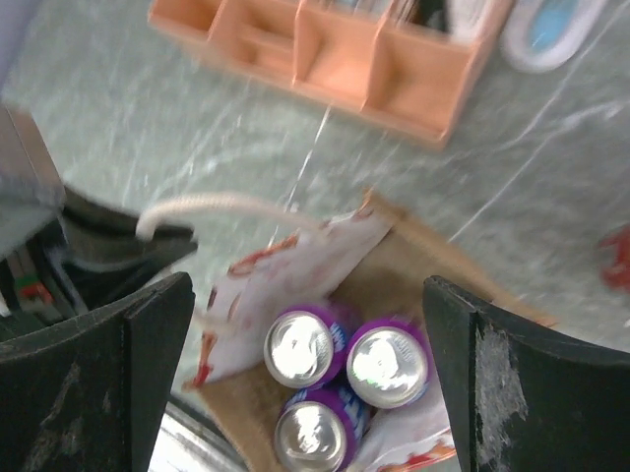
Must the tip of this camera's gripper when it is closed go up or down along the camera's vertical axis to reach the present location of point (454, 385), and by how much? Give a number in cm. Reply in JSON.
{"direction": "down", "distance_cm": 2.9}

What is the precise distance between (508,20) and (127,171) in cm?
47.0

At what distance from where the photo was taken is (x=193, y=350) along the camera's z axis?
0.446 m

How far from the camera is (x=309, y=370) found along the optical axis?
287 millimetres

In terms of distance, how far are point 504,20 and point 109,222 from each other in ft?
1.296

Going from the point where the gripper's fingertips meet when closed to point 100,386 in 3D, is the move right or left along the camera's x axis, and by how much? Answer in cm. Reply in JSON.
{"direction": "left", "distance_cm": 4.6}

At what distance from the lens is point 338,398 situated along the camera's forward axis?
298mm

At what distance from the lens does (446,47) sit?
31.3cm

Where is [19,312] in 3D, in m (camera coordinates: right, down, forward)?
(-0.117, 0.030, 0.147)

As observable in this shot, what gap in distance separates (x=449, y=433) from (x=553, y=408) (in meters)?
0.216

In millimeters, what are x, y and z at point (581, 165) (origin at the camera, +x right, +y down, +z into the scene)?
(238, -62, 353)

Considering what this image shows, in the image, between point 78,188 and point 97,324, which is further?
point 78,188

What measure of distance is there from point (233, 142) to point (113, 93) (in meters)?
0.203

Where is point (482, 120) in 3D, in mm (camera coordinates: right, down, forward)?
(159, -112, 381)

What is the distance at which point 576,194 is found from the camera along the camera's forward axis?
1.153 feet

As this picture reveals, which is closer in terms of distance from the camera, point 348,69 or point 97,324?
point 97,324

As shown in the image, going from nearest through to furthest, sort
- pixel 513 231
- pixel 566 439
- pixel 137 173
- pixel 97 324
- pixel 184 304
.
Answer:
pixel 566 439 < pixel 97 324 < pixel 184 304 < pixel 513 231 < pixel 137 173

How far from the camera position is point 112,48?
0.526 m

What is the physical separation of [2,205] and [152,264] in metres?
0.128

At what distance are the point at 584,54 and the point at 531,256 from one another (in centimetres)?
19.7

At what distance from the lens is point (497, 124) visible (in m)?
0.377

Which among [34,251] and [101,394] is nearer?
[101,394]

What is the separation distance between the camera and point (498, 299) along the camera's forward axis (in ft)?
0.782

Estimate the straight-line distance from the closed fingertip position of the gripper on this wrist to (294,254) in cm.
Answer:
15.6

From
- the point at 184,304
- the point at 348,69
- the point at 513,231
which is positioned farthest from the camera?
the point at 348,69

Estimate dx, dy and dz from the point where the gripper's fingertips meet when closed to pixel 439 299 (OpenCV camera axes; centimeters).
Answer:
(4.2, 0.5, -2.1)

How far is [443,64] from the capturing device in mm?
339
